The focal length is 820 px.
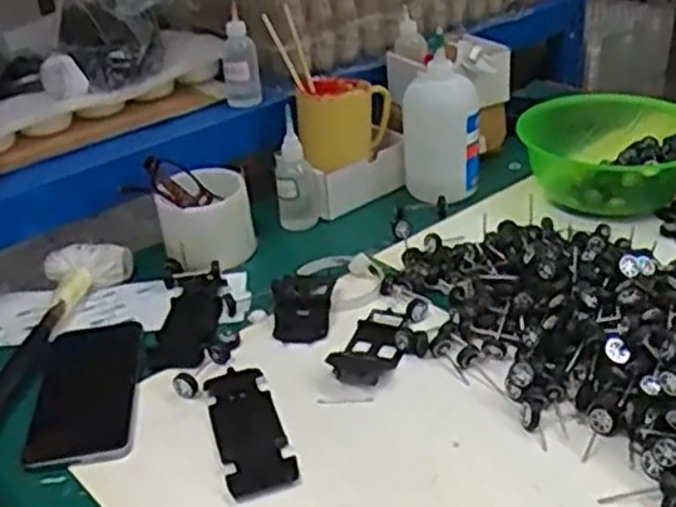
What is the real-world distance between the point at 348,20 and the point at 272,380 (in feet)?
1.663

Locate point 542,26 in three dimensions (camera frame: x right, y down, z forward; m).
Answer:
(0.305, -0.337, 1.210)

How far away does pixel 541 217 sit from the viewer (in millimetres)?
817

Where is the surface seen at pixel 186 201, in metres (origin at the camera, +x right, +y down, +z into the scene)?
(-0.147, -0.051, 0.801)

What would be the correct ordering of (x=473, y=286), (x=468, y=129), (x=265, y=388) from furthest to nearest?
(x=468, y=129), (x=473, y=286), (x=265, y=388)

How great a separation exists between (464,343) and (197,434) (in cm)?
21.9

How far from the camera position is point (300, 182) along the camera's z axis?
848 millimetres

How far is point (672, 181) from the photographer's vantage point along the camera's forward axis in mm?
797

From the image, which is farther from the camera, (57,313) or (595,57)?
(595,57)

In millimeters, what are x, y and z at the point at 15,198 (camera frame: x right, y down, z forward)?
(-295, -50, 760)

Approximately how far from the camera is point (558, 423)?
57.4 cm

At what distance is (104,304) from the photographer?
0.760 metres

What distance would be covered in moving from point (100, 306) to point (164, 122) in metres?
0.220

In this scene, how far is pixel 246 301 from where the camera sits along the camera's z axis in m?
0.744

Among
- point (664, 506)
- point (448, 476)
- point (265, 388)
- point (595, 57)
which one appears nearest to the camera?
point (664, 506)

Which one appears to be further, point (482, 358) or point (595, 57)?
point (595, 57)

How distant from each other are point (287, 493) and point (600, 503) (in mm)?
200

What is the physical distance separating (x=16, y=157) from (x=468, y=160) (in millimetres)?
455

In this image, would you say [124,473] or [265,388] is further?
[265,388]

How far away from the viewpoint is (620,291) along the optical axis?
0.611 m

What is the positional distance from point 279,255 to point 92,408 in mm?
281

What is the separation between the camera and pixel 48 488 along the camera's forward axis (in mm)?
572

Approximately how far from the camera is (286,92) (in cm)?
90.2
